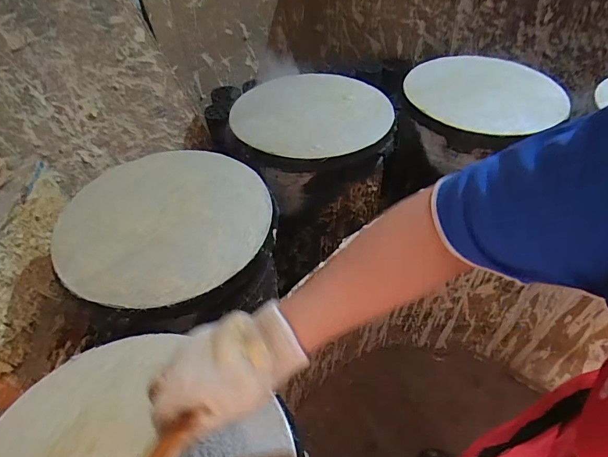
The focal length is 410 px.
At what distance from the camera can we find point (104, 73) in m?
1.330

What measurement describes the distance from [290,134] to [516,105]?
0.586 meters

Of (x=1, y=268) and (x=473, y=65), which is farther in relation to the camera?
(x=473, y=65)

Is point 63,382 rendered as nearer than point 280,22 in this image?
Yes

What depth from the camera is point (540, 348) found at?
1286mm

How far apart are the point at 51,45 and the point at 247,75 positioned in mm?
796

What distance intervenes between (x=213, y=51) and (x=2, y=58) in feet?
2.413

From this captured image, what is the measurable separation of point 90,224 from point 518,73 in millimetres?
1081

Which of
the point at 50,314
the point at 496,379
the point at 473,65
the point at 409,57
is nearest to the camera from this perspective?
the point at 50,314

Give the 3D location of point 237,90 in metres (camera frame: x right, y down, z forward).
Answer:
(-0.202, -0.418, 1.260)

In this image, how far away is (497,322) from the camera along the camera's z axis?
131.3 centimetres

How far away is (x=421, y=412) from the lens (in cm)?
132.7

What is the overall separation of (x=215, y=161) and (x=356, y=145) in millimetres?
304

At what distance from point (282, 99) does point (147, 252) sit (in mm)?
533

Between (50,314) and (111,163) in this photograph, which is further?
(111,163)

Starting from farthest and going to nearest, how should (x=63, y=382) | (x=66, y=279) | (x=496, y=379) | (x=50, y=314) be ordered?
(x=496, y=379) > (x=50, y=314) > (x=66, y=279) > (x=63, y=382)

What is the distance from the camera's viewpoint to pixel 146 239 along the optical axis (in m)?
0.704

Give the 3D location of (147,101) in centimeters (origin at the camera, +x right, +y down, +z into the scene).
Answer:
(-53.6, -43.4, 141.2)

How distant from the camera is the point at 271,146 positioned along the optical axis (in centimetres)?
89.3

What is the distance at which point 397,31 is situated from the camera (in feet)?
5.081

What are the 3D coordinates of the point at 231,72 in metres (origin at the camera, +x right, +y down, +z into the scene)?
(-0.317, -0.678, 1.805)

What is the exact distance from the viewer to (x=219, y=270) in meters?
0.678

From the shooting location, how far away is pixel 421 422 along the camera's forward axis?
1.307 metres
